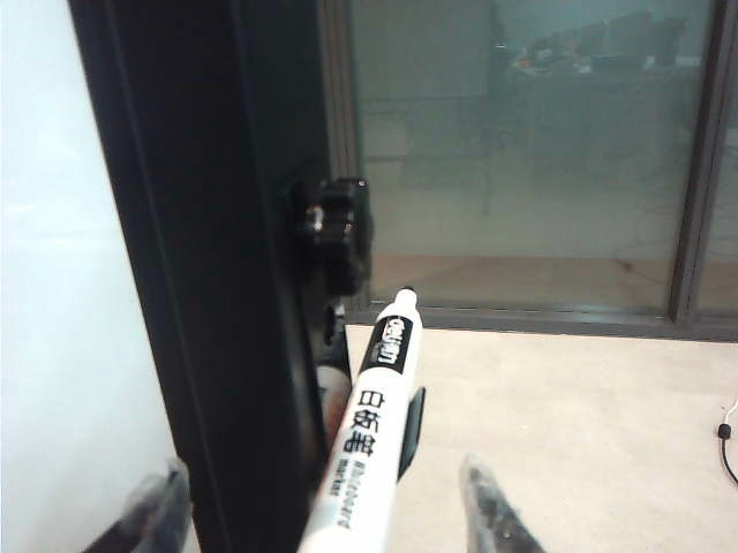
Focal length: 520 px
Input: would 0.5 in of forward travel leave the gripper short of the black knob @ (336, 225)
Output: Yes.
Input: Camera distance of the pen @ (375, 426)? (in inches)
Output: About 5 in.
